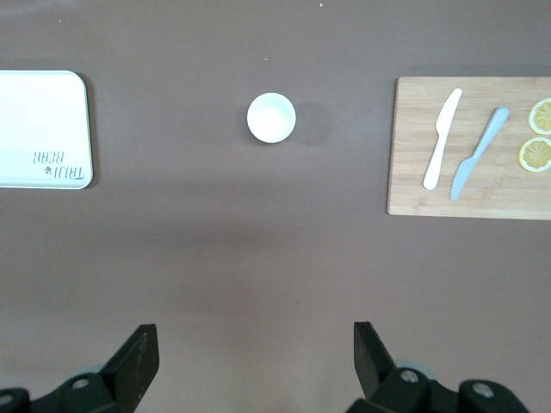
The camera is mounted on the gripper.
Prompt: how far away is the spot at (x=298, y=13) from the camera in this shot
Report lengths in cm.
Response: about 56.6 cm

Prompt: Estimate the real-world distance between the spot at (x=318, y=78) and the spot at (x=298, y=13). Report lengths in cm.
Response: about 11.4 cm

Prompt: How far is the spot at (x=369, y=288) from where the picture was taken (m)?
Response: about 0.642 m

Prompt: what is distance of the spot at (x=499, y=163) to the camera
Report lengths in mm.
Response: about 572 mm

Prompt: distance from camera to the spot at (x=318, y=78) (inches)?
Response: about 22.9 in

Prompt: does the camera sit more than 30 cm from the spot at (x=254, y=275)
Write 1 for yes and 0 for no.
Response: 1

